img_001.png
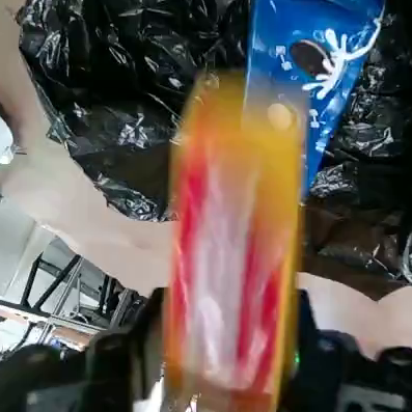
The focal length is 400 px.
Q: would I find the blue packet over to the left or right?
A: Right.
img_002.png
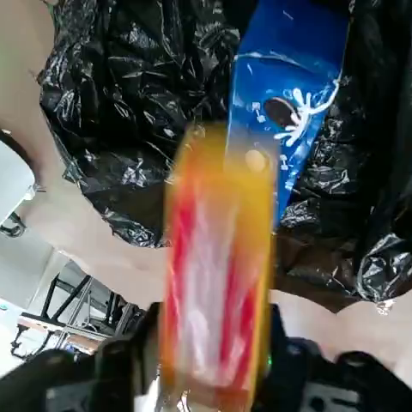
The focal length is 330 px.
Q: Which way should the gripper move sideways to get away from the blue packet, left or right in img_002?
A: Left.
